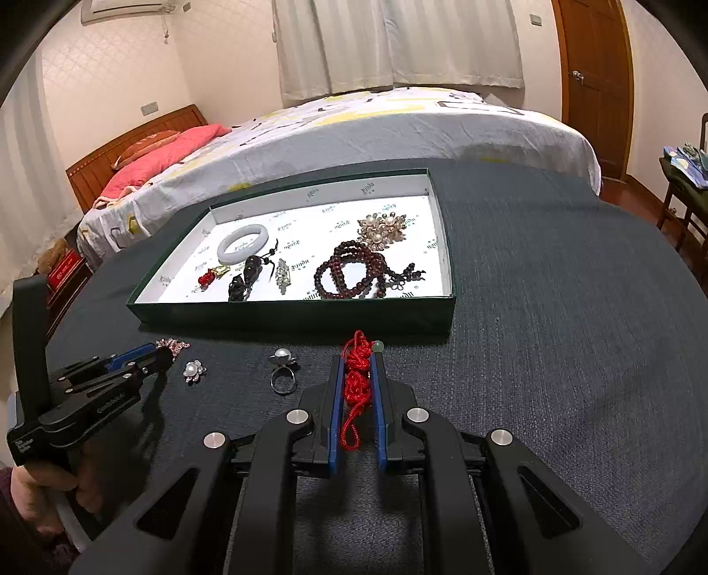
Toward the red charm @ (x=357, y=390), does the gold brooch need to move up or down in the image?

Down.

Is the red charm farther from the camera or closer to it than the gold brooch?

Closer.

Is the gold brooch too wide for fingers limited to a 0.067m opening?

No.

